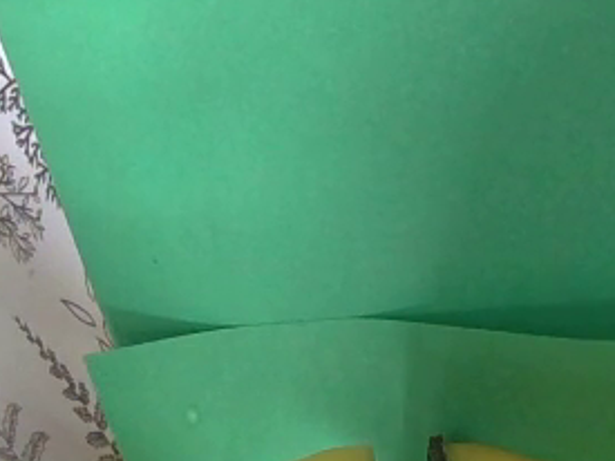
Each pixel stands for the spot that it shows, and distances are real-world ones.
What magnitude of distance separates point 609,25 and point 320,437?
61mm

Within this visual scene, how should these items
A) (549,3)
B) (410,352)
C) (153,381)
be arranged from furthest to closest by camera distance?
(153,381), (410,352), (549,3)

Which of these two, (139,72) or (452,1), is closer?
(452,1)

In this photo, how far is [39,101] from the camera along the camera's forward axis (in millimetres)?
126

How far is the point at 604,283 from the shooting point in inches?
3.00

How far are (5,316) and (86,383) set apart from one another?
0.021 meters

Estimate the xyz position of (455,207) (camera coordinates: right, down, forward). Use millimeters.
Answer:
(14, -2, 84)

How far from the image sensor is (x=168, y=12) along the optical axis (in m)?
0.101

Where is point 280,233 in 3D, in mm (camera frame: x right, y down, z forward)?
(-3, 0, 101)

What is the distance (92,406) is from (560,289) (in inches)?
3.47

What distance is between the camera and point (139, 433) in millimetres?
134

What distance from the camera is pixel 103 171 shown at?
0.120 metres

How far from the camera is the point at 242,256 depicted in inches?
4.21

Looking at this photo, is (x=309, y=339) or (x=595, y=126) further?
(x=309, y=339)

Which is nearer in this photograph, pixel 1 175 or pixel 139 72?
pixel 139 72

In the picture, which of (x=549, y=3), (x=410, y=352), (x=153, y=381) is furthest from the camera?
(x=153, y=381)

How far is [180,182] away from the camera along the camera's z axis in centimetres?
11.0

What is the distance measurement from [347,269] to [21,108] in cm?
6.1

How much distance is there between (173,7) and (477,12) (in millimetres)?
40

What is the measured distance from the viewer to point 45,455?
6.29 inches

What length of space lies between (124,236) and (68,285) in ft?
0.064

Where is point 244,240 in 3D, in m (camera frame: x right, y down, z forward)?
(-0.007, 0.001, 0.106)

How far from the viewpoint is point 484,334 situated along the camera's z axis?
8.6 centimetres
